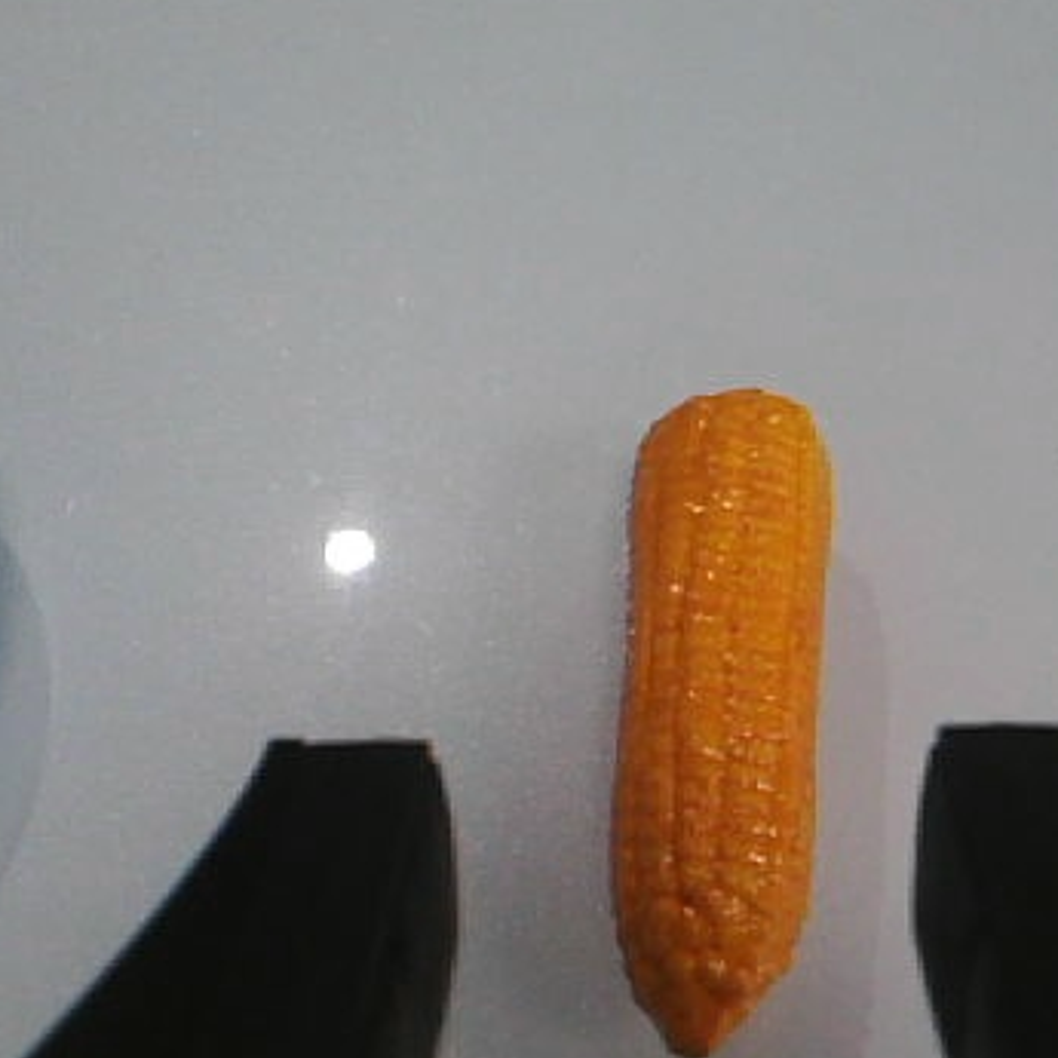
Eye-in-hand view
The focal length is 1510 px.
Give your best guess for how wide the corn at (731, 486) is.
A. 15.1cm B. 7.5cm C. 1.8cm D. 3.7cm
D

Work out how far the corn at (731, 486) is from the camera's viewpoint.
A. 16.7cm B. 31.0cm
B

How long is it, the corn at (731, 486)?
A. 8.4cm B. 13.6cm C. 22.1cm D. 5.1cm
B

